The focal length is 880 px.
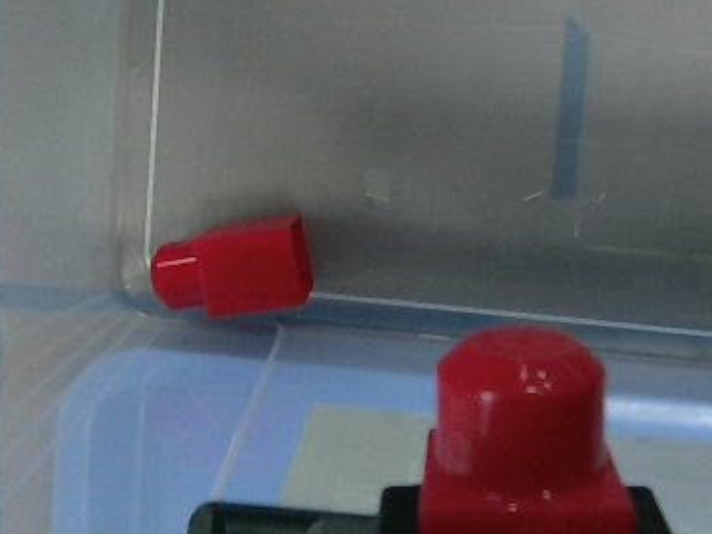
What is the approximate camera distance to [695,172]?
346 millimetres

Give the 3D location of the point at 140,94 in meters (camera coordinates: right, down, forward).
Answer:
(-0.085, -0.069, 0.361)

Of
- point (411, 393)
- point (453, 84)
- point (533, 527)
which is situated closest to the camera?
point (533, 527)

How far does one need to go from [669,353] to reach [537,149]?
10.3 cm

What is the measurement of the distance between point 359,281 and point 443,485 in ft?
0.740

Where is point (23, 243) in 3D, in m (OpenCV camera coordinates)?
(-0.134, -0.010, 0.378)

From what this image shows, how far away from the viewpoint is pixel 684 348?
1.185ft

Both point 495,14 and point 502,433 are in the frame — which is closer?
point 502,433

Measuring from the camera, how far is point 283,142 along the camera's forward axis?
359 millimetres

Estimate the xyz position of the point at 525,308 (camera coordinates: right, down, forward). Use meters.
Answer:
(0.071, 0.017, 0.364)

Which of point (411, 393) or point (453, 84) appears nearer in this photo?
point (411, 393)

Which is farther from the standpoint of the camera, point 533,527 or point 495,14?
point 495,14

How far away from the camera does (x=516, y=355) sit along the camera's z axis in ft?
0.474

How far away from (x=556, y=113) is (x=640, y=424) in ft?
0.412

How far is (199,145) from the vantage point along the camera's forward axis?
363 millimetres

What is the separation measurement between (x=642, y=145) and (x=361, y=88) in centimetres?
11.6

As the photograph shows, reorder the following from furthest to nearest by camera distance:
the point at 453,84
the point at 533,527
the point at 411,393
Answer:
the point at 453,84 > the point at 411,393 > the point at 533,527

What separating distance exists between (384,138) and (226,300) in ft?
0.291

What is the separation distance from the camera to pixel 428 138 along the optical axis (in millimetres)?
353

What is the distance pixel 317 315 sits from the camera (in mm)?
372

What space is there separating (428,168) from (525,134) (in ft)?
0.137

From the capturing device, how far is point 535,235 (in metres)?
0.358

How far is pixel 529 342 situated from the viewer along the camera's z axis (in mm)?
151
